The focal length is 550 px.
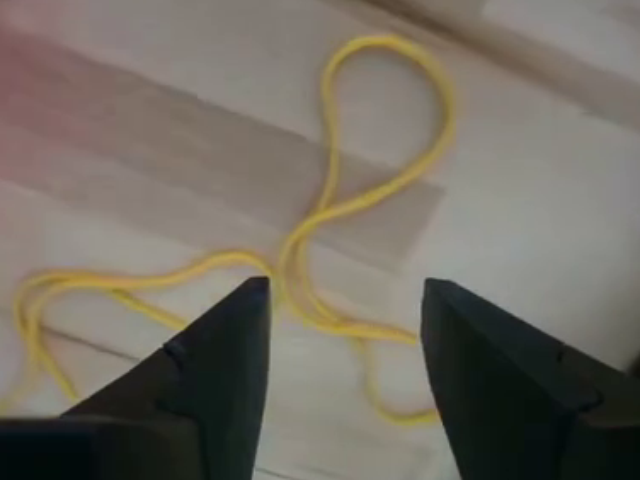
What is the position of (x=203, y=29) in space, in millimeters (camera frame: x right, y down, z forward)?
(-29, -51, 132)

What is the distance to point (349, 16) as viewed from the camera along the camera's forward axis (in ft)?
0.426

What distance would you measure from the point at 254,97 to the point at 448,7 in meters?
0.052

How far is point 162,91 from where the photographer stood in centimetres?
14.0

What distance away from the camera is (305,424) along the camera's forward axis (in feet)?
0.653

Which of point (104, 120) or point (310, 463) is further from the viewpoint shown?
point (310, 463)

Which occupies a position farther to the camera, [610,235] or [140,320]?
[140,320]

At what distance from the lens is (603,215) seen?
154 millimetres

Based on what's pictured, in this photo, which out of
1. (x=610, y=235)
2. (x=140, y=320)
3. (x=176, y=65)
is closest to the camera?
(x=176, y=65)

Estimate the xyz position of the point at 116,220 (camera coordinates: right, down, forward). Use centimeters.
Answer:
(-6.0, -0.6, 16.0)

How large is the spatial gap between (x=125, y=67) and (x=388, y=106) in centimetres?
6.8

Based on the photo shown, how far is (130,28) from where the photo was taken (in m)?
0.132

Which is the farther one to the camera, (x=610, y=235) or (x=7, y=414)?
(x=7, y=414)

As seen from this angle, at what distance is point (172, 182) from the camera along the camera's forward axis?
153mm

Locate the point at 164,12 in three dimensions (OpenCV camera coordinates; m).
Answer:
(-0.038, -0.055, 0.130)

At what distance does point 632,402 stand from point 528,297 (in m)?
0.108

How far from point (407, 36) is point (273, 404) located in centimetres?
12.9

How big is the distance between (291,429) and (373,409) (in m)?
0.031

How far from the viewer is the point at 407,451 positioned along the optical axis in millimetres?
204

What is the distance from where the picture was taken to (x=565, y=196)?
151mm

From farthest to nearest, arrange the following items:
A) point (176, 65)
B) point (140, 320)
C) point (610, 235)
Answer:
1. point (140, 320)
2. point (610, 235)
3. point (176, 65)

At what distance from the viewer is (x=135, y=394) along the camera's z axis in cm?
6.2
